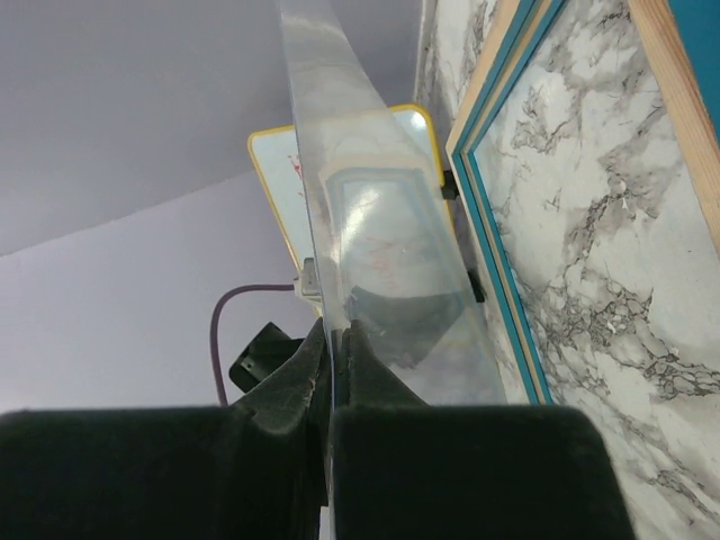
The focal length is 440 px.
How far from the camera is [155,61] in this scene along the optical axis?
1.412ft

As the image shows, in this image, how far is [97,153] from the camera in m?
0.566

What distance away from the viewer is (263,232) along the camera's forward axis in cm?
80.1

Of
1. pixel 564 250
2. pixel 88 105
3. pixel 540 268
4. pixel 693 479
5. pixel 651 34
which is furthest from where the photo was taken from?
pixel 88 105

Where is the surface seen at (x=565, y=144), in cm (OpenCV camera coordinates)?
(11.8, -7.5, 25.6)

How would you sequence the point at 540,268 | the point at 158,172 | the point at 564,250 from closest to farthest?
the point at 564,250
the point at 540,268
the point at 158,172

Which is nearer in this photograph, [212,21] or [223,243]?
[212,21]

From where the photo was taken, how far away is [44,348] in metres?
0.812

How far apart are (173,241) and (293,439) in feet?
2.710

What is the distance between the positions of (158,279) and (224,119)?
36.6 centimetres

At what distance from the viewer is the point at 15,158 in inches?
20.40

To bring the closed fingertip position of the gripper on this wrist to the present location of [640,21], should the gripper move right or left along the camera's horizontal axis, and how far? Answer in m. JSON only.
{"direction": "right", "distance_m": 0.096}

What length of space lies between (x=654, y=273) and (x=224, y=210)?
28.56 inches

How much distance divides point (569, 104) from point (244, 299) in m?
0.666

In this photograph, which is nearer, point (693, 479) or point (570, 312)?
point (693, 479)

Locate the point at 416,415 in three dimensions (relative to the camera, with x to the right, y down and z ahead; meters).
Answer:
(0.004, 0.011, 0.033)

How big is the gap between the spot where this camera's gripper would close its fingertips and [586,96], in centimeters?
17.6

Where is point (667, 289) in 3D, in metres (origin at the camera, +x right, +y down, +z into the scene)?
(0.141, 0.008, 0.203)

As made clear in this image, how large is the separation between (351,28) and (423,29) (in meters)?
0.080

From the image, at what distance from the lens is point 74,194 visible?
65.8 cm

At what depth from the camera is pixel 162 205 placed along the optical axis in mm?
814

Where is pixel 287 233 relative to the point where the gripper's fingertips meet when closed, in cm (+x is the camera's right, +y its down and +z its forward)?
(-11.1, -8.1, 53.2)

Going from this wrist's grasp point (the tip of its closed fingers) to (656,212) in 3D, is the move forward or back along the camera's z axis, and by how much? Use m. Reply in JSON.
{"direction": "forward", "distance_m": 0.045}

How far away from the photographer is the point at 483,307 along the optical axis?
60.5 cm

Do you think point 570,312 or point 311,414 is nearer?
point 311,414

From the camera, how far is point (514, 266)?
1.367ft

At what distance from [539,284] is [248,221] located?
1.883 feet
